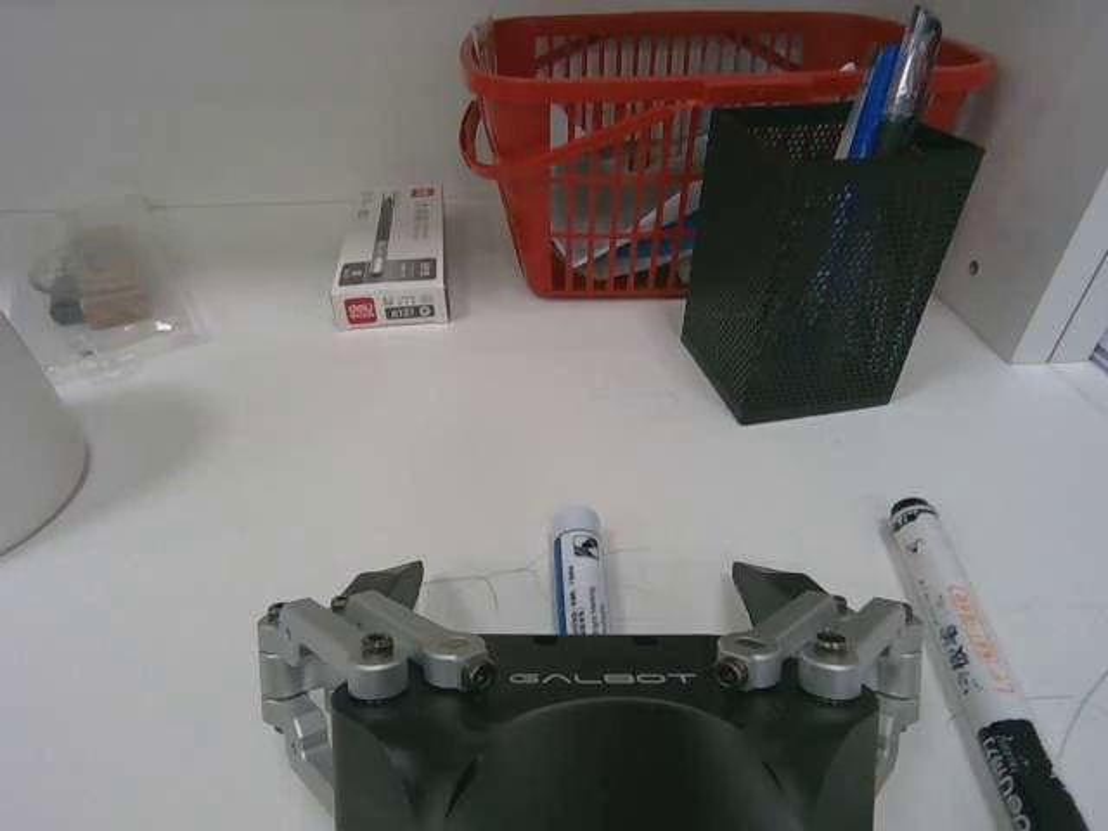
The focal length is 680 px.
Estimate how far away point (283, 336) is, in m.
0.344
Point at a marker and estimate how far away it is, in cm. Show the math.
Position in the image: (959, 624)
Opposite edges: (953, 684), (1005, 660)
Apparent span = sqrt((1005 - 953)^2 + (684 - 660)^2) = 57 px
Real span: about 1.5 cm
Distance = focal length * real span / apparent span = 680 * 1.5 / 57 = 17.9 cm
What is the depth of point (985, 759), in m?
0.170
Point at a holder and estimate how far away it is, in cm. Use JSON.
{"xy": [824, 258], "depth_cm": 24.2}
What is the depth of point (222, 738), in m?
0.184
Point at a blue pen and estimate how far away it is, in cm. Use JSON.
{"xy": [869, 104], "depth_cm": 25.9}
